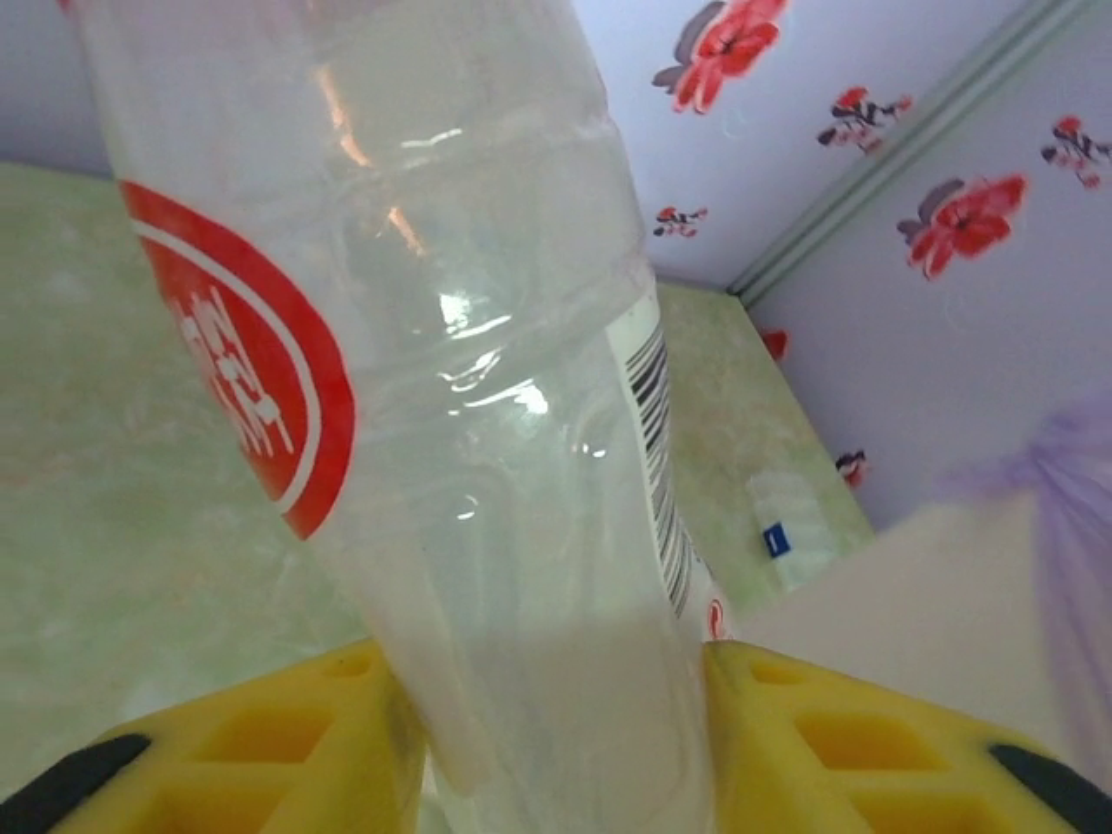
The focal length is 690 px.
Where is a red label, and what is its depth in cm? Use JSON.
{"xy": [264, 348], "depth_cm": 5.6}
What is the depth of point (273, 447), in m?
0.059
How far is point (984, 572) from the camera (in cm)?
17.0
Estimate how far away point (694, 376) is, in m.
0.651
